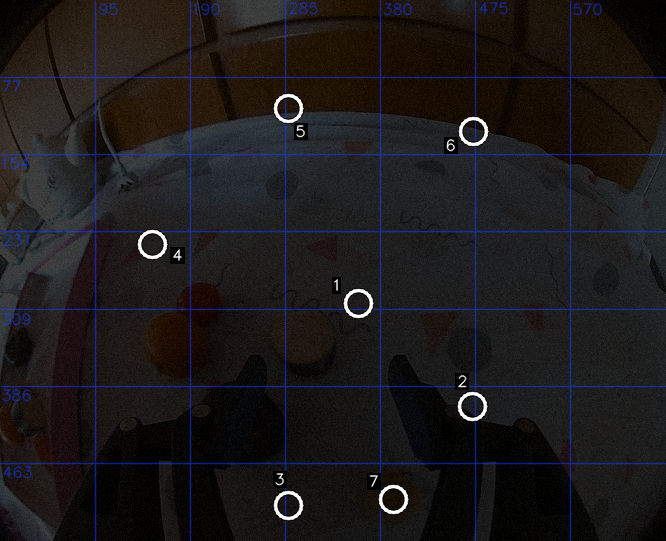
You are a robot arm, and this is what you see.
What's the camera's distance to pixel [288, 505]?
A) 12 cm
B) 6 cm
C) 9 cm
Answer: C
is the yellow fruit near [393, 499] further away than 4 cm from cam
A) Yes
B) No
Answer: A
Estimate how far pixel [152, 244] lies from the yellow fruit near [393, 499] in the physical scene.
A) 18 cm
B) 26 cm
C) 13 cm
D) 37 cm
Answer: B
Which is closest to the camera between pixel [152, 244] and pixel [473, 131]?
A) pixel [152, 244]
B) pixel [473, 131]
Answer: A
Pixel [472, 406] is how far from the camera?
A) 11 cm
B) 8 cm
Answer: A
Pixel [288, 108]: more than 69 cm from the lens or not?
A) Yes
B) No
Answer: B
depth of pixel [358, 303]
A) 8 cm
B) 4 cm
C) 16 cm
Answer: C
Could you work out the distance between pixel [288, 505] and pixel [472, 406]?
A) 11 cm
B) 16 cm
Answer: A
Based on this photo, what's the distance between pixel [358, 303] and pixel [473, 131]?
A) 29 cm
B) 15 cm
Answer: A
